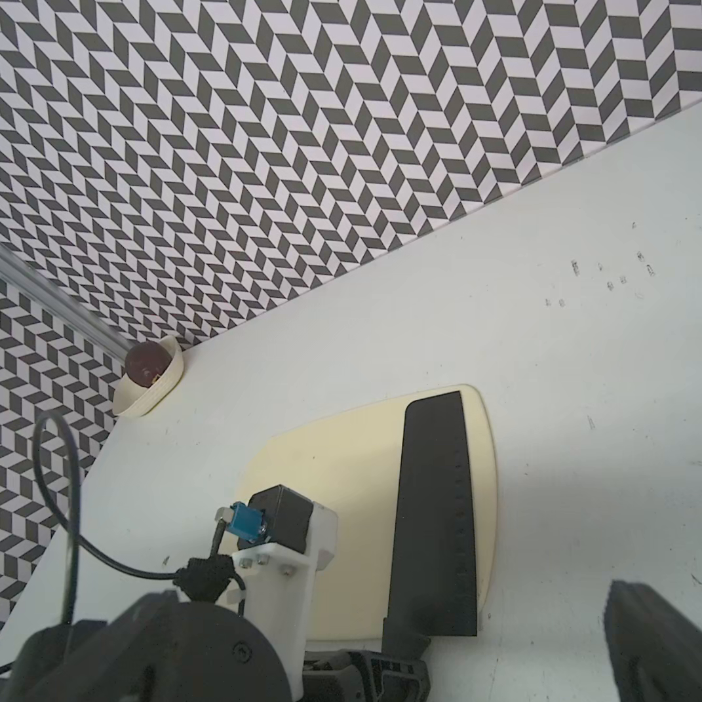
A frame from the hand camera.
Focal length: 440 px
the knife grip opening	0.06 m
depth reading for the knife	0.33 m
